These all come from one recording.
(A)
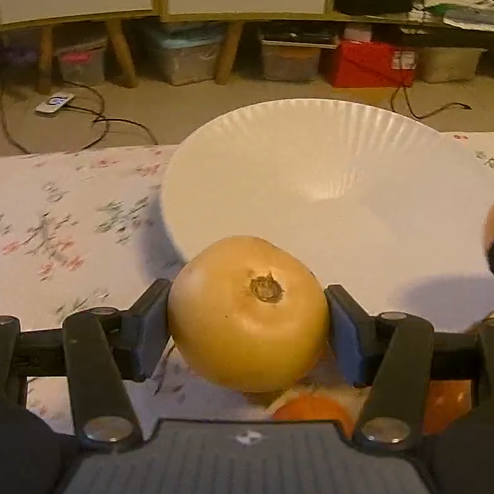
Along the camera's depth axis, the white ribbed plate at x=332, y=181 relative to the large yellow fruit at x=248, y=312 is farther.
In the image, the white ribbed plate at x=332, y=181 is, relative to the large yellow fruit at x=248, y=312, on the right.
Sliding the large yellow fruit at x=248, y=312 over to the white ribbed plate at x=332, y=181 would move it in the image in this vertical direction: up.
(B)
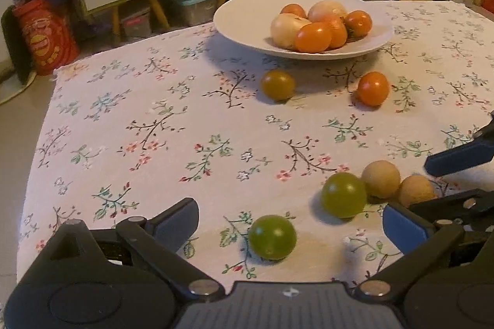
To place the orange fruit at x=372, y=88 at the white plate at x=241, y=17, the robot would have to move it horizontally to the left in the image.
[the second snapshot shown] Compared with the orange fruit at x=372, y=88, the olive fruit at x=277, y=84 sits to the left in the photo.
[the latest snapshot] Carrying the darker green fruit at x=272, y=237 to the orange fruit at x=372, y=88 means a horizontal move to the right in the frame.
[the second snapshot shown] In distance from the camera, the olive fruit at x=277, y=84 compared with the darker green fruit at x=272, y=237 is farther.
